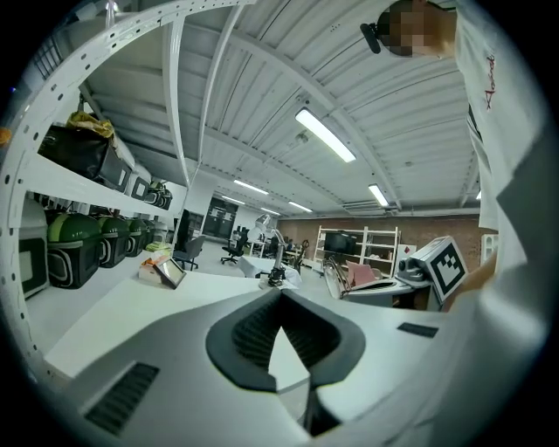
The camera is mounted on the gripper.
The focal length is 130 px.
- What distance separates the surface at column 247, row 190 from the camera? Tell me briefly.
- Looks like 469 centimetres.
- Is the distance from the camera to the surface at column 325, row 101 smaller than the distance from the camera to the surface at column 303, row 162? Yes or no?
- Yes.
- Tell me the distance from the camera to the surface at column 202, row 233. Tell me briefly.
- About 442 centimetres.
